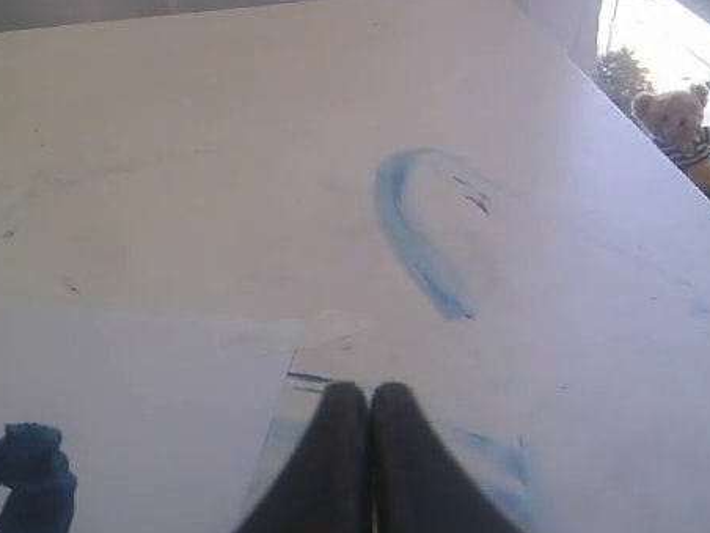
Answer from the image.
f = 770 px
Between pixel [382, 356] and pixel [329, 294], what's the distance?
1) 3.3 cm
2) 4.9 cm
2
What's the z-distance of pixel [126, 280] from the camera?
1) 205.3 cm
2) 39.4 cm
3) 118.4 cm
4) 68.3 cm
2
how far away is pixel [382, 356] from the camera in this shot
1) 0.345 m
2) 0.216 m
1
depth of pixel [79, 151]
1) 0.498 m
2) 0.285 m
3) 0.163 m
1
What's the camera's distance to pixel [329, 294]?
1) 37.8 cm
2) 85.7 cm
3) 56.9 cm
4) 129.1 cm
1
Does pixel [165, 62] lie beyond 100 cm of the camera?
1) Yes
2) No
2
